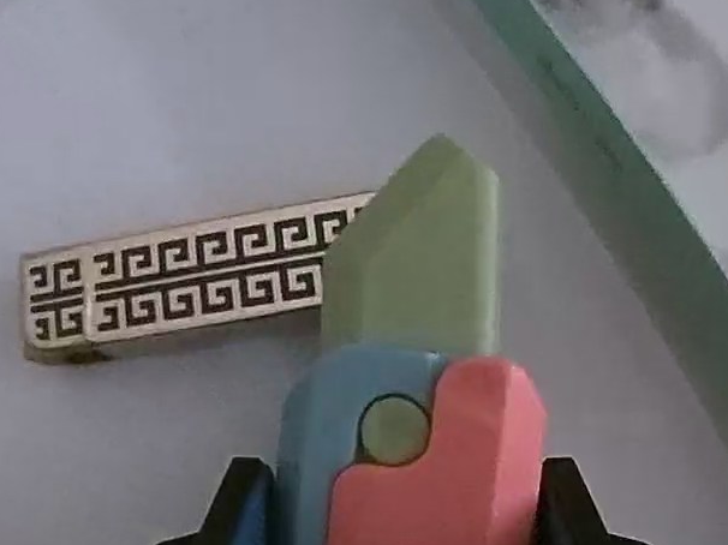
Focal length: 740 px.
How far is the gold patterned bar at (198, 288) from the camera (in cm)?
13.6
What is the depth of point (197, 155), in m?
0.150
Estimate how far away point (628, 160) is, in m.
0.121
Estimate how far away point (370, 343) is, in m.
0.105
